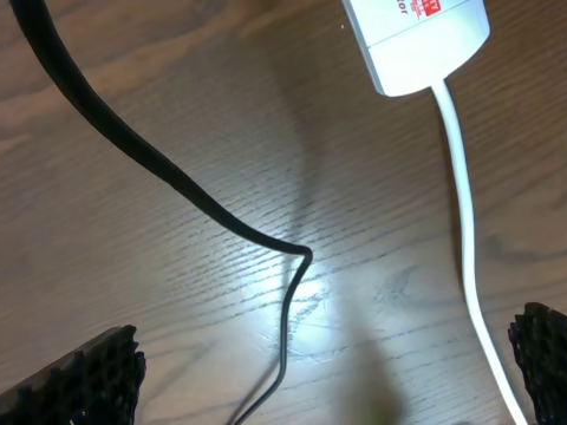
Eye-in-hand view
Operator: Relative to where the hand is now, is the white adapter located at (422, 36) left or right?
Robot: right
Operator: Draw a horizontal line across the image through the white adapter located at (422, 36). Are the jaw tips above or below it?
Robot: below
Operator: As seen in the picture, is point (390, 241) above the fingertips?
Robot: yes
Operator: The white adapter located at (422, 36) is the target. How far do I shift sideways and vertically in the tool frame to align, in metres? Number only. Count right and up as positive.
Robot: (0.054, 0.072)
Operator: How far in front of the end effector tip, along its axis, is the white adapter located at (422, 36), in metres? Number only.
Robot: 0.139
